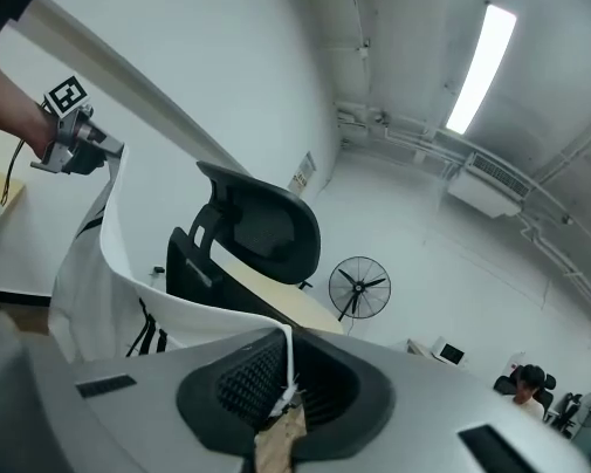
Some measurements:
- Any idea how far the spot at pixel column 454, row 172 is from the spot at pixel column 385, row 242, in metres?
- 1.541 m
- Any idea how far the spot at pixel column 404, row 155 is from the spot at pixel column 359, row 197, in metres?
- 1.019 m
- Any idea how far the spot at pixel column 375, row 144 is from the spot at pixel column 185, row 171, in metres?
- 2.754 m
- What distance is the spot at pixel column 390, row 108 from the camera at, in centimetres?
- 194.0 cm
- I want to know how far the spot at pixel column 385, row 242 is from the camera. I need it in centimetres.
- 242.0 cm
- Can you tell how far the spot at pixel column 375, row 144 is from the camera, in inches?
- 101.9 in
